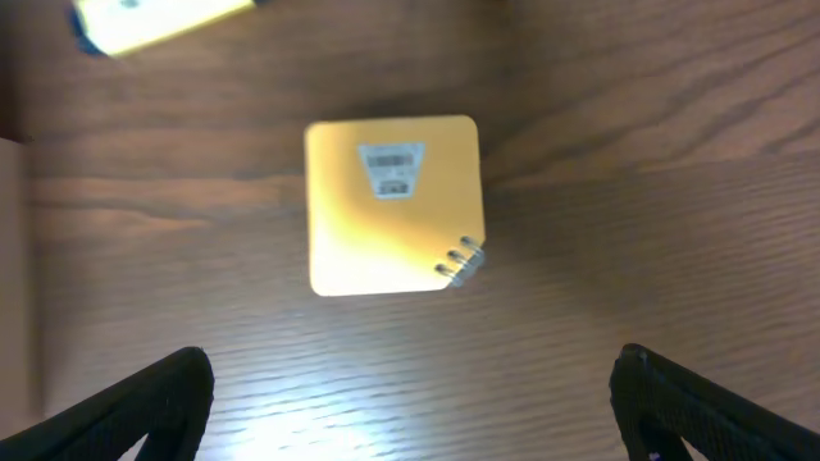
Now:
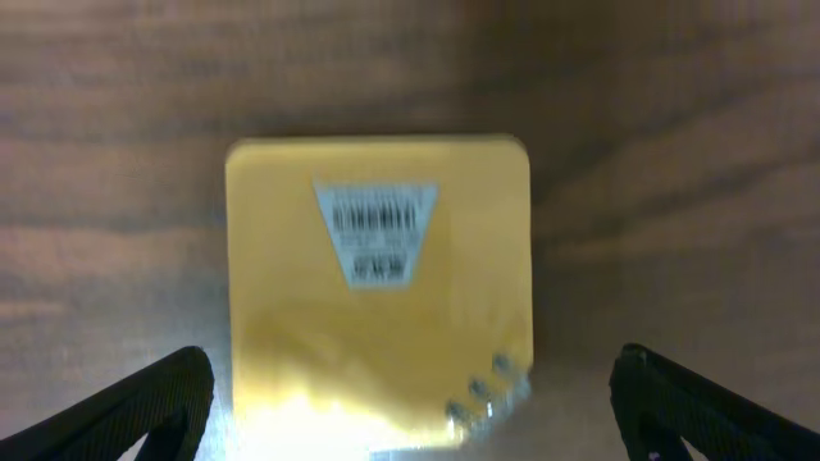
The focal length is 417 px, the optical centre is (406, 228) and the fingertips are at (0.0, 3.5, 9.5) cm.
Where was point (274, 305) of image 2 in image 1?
[337, 208]
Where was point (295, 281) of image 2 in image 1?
[347, 195]
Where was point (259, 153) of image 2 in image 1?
[326, 127]
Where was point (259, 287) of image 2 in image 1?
[326, 200]
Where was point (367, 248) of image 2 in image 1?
[386, 177]
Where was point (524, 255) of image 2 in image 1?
[476, 180]
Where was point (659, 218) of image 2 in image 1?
[560, 162]
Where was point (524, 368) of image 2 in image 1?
[480, 243]
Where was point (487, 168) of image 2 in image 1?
[452, 132]
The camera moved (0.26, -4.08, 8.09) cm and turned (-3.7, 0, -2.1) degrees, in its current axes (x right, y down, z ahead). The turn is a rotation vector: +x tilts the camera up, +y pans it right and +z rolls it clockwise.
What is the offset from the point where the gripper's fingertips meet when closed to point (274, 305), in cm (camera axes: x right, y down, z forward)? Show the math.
In image 1: (337, 208)
Lens distortion: small
With the camera's turn undone = (337, 208) rotated by (3.7, 0, 2.1) degrees = (338, 178)
Shift in y = 178 - 305 = -127 px
Pixels from centre = 178 - 228 = -50 px
Depth = (focal length × move down - pixels from centre × move ahead) / shift = (417 × (-4.08) - (-50) × 8.09) / (-127) = (-1701.36 - (-404.5)) / (-127) = -1296.86 / (-127) = 10.2 cm
Right of the camera = (x - centre x) × depth / focal length = (274 - 406) × 10.2 / 417 = -3.2 cm
Down from the camera = (y - centre y) × depth / focal length = (305 - 228) × 10.2 / 417 = 1.9 cm
From the fingertips = (right, down, depth) - fingertips = (-3.2, 1.9, 10.2) - (0.0, 3.5, 9.5) = (-3.2, -1.6, 0.7) cm
Would the fingertips close on that exact spot? maybe
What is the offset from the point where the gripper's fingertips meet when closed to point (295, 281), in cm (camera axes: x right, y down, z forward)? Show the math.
In image 1: (347, 195)
Lens distortion: small
With the camera's turn undone = (347, 195) rotated by (3.7, 0, 2.1) degrees = (348, 166)
Shift in y = 166 - 281 = -115 px
Pixels from centre = 166 - 228 = -62 px
Depth = (focal length × move down - pixels from centre × move ahead) / shift = (417 × (-4.08) - (-62) × 8.09) / (-115) = (-1701.36 - (-501.58)) / (-115) = -1199.78 / (-115) = 10.4 cm
Right of the camera = (x - centre x) × depth / focal length = (295 - 406) × 10.4 / 417 = -2.8 cm
Down from the camera = (y - centre y) × depth / focal length = (281 - 228) × 10.4 / 417 = 1.3 cm
From the fingertips = (right, down, depth) - fingertips = (-2.8, 1.3, 10.4) - (0.0, 3.5, 9.5) = (-2.8, -2.2, 0.9) cm
Would the fingertips close on that exact spot? no
